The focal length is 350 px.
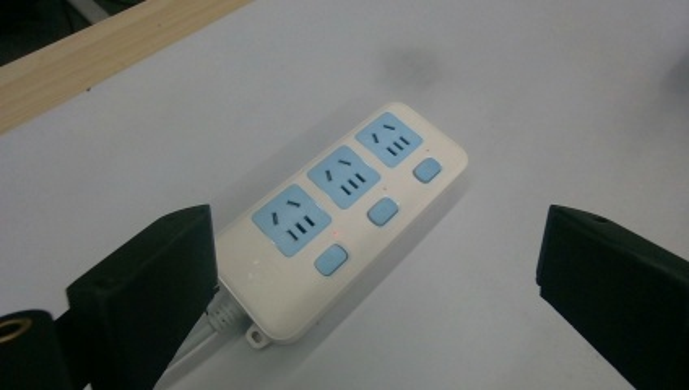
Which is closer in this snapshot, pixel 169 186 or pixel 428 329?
pixel 428 329

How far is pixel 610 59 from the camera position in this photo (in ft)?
1.067

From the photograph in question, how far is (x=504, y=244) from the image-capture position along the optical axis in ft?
0.773

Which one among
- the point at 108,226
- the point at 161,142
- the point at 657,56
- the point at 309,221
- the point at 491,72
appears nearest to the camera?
the point at 309,221

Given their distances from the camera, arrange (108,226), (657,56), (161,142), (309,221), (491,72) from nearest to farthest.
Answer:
1. (309,221)
2. (108,226)
3. (161,142)
4. (491,72)
5. (657,56)

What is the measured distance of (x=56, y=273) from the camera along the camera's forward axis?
21.0cm

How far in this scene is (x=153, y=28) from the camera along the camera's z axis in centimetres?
33.1

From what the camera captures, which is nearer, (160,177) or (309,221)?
(309,221)

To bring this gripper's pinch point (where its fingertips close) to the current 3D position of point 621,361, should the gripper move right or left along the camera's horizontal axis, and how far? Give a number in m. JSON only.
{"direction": "right", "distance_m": 0.046}

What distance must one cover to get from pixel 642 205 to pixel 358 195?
21.5cm

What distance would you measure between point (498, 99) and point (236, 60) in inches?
8.72

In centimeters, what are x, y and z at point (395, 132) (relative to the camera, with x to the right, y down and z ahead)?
(3.4, -4.2, 23.5)

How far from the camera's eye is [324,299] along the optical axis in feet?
0.605

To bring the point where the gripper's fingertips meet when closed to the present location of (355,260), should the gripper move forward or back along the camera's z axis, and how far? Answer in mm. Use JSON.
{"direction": "forward", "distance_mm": 81}

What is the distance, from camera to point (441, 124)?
27.8 cm

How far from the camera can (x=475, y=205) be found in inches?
9.74

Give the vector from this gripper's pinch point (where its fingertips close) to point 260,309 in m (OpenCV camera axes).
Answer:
(-0.053, 0.051, 0.067)

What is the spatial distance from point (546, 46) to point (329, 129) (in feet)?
0.746

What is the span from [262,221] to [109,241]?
10.4 cm

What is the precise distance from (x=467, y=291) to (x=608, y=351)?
0.151 metres

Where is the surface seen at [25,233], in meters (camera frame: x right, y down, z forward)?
(-0.201, 0.024, 0.220)

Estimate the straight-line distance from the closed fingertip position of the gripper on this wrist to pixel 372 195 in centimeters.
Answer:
9.9

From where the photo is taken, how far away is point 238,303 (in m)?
0.189

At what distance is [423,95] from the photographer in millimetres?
291

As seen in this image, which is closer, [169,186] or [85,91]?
[169,186]

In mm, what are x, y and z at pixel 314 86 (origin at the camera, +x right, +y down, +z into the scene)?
(-25, -88, 287)

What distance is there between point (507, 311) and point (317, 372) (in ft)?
0.394
